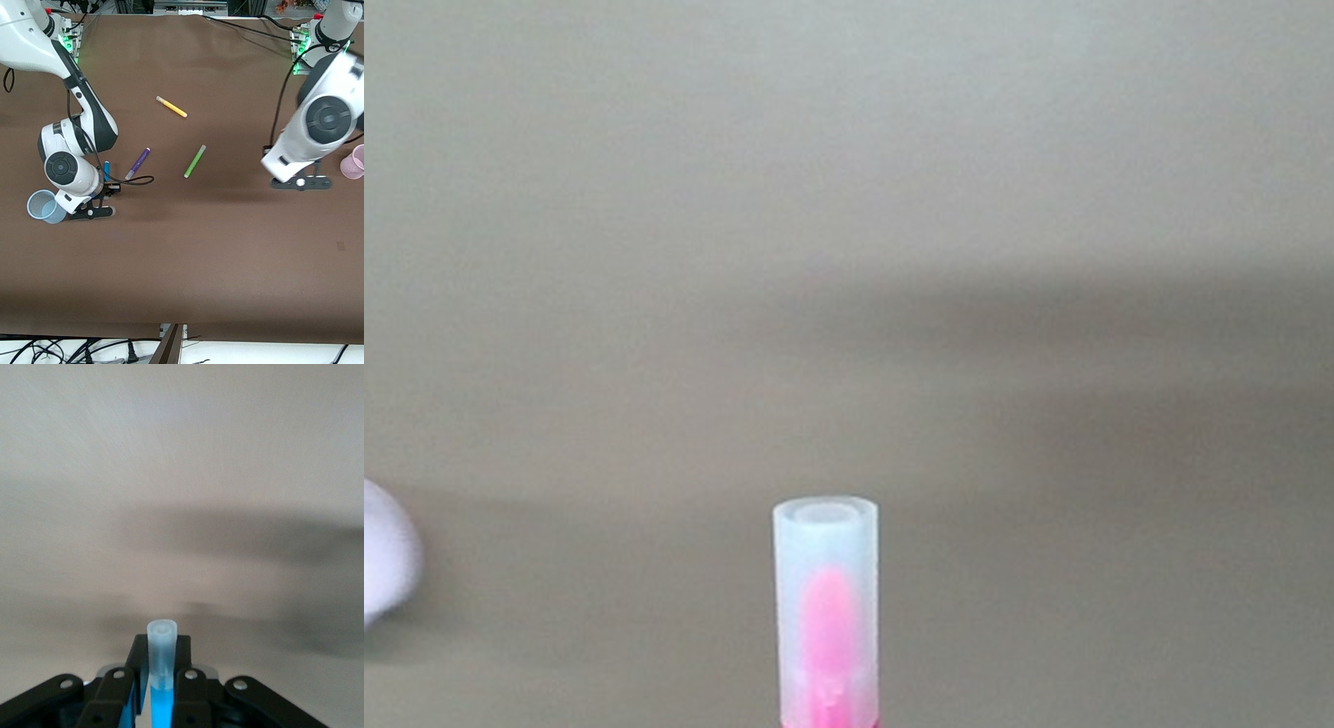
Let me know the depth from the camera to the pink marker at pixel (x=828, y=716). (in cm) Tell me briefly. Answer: I'd say 14.1 cm.
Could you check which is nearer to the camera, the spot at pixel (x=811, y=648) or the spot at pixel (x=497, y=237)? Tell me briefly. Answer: The nearer one is the spot at pixel (x=811, y=648).
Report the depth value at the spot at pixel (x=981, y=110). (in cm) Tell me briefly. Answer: The spot at pixel (x=981, y=110) sits about 38.2 cm away.
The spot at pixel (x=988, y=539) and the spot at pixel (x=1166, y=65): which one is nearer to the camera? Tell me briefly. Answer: It's the spot at pixel (x=1166, y=65).
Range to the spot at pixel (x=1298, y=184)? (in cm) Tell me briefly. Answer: The spot at pixel (x=1298, y=184) sits about 37.0 cm away.
